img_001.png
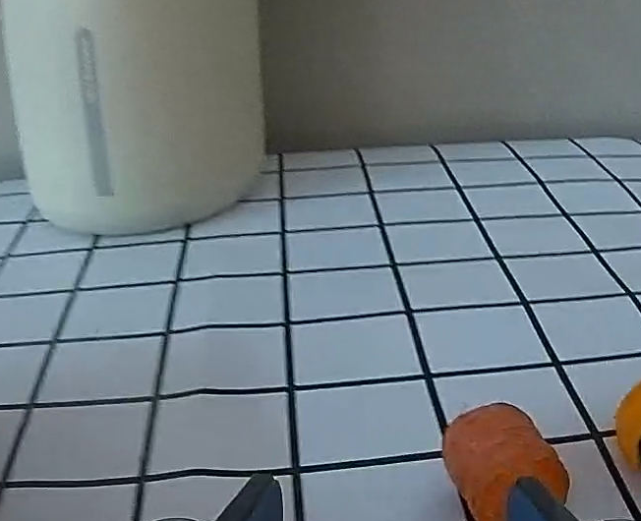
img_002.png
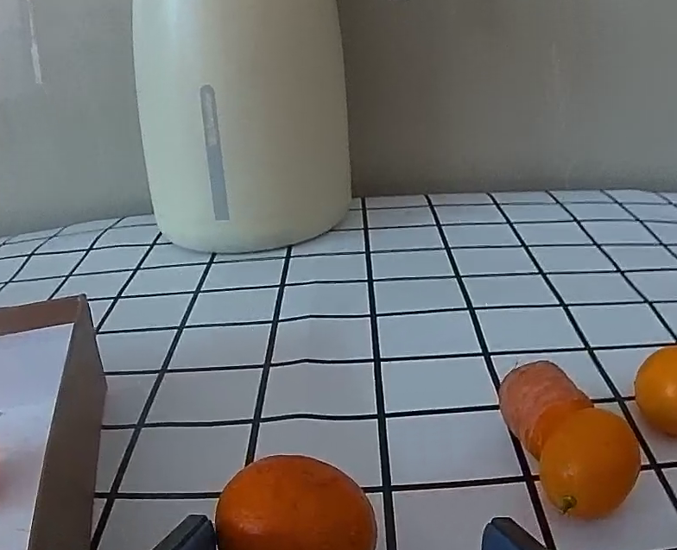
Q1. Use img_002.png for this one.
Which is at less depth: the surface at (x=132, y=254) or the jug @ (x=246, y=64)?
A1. The jug @ (x=246, y=64).

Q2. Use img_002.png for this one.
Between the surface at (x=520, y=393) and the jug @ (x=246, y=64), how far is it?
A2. 9.5 inches.

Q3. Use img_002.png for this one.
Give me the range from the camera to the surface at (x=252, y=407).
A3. 9.8 inches.

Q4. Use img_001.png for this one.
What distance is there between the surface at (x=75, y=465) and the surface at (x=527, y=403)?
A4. 5.9 inches.

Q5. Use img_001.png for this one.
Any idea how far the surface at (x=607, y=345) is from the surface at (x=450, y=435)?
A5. 3.8 inches.

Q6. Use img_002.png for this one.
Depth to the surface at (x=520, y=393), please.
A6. 8.2 inches.

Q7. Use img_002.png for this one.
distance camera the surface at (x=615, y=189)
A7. 19.0 inches.

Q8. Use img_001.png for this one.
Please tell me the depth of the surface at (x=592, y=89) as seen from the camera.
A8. 18.3 inches.

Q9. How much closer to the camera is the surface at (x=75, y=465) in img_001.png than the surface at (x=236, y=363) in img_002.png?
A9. 2.4 inches.

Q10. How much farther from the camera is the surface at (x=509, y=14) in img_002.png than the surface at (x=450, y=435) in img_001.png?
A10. 9.9 inches.

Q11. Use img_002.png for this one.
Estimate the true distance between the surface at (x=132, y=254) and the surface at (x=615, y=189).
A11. 14.4 inches.

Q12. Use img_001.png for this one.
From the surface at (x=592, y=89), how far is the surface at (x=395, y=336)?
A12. 11.2 inches.

